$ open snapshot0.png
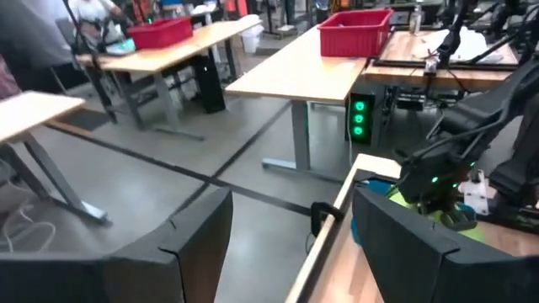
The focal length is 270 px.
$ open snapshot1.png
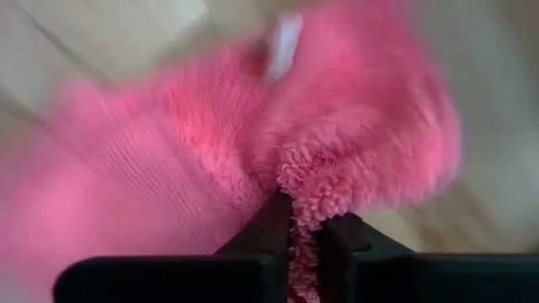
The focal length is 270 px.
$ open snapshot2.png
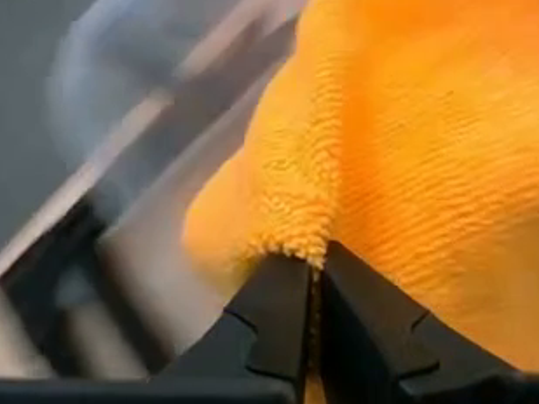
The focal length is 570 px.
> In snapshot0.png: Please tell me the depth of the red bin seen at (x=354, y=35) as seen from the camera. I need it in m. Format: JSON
{"value_m": 1.85}
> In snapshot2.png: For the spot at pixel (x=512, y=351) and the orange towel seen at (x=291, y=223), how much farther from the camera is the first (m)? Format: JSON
{"value_m": 0.04}
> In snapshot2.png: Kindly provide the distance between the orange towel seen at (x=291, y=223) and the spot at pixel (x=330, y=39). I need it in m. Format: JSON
{"value_m": 0.06}
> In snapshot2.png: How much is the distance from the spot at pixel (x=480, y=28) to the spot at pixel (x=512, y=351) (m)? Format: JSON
{"value_m": 0.09}
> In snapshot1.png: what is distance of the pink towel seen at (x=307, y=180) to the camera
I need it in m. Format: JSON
{"value_m": 0.10}
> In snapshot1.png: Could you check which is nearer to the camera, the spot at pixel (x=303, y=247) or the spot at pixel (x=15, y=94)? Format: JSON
{"value": "spot at pixel (x=303, y=247)"}
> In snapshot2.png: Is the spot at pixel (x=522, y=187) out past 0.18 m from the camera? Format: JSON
{"value": false}
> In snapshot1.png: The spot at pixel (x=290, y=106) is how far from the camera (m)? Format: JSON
{"value_m": 0.11}
